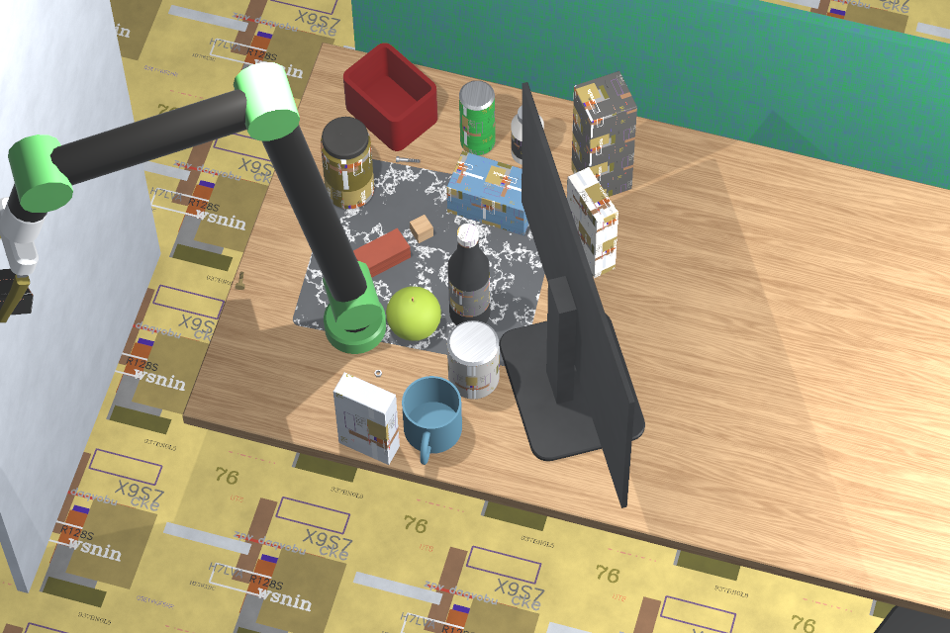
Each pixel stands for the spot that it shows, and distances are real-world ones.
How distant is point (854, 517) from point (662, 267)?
48.7 centimetres

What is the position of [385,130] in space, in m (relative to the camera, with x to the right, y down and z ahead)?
(-0.135, -0.281, 4.600)

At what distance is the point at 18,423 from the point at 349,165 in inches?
31.45

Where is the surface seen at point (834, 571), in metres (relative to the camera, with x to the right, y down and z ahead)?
(0.506, 0.358, 4.289)

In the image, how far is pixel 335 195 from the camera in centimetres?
455.3

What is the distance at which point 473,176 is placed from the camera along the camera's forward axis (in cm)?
452.5

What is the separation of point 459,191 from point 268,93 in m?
0.691

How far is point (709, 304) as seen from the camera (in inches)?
177.15

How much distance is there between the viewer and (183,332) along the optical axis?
17.862 ft

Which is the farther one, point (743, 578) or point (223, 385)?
point (743, 578)

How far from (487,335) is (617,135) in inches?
14.19

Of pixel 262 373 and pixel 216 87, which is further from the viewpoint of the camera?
pixel 216 87

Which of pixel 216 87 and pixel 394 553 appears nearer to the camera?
pixel 394 553

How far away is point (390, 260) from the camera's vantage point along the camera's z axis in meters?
4.516

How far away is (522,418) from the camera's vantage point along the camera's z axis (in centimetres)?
440.0

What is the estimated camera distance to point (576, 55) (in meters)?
4.870

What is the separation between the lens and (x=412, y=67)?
460.8 cm
